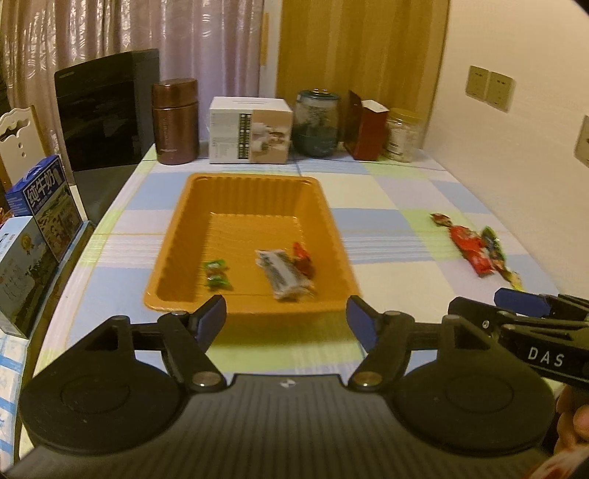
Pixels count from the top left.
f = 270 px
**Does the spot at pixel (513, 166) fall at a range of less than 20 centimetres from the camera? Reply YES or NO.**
NO

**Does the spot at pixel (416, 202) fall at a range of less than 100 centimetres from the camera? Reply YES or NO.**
YES

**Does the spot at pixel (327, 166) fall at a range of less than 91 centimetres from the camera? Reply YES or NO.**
YES

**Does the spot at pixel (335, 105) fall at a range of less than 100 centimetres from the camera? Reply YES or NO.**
YES

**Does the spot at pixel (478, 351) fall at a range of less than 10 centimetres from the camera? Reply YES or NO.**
YES

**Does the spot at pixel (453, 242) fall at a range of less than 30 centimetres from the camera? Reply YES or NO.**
NO

